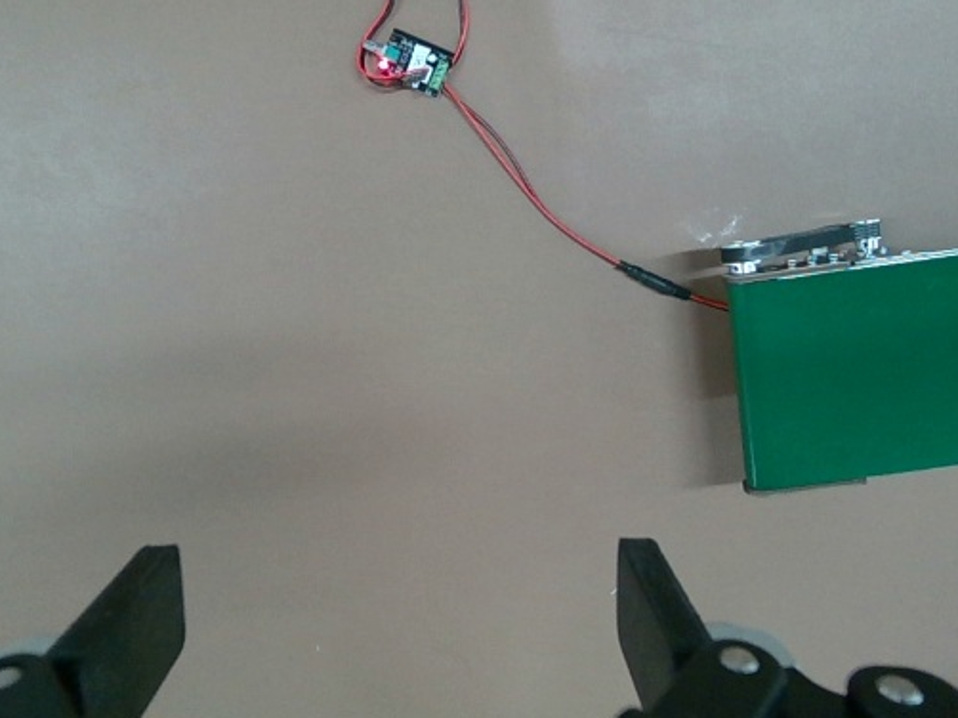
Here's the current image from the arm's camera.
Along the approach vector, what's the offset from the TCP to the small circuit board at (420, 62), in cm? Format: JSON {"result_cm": 39.6}
